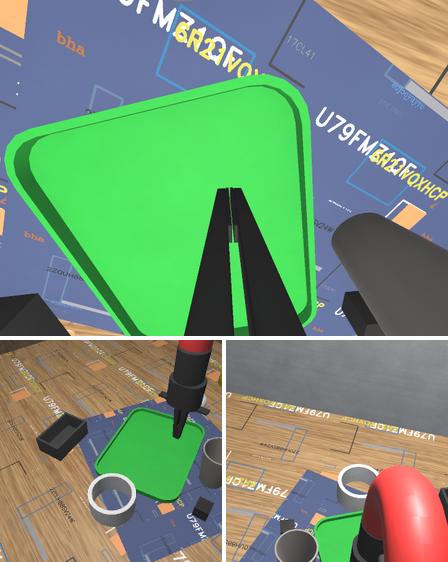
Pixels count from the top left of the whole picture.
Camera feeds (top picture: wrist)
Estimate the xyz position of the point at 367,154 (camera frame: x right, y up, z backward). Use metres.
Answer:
(0.106, 0.010, -0.123)

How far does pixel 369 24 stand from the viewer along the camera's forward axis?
0.10 metres

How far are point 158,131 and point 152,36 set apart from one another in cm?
5.3

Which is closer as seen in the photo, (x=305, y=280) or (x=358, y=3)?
(x=358, y=3)

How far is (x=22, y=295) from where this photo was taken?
6.48 inches

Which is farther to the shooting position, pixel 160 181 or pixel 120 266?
pixel 120 266

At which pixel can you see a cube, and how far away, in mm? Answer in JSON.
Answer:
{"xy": [360, 315], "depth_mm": 158}

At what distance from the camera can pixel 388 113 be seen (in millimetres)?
113

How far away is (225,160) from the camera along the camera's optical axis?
118 millimetres

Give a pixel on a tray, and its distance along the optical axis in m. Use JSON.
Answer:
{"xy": [164, 192], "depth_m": 0.126}

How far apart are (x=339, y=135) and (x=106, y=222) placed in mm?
189

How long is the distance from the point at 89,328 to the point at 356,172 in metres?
0.32

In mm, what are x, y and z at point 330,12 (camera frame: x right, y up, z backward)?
(60, 87, -94)

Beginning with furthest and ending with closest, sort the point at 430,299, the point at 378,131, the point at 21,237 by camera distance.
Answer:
the point at 21,237
the point at 378,131
the point at 430,299

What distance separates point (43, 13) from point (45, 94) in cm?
4.2

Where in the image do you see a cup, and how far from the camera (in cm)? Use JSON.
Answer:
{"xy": [396, 274], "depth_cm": 9.6}

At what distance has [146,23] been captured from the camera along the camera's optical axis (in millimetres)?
92

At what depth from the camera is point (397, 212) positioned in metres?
0.14

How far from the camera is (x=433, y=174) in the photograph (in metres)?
0.13

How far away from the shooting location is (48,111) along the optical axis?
10.7 centimetres
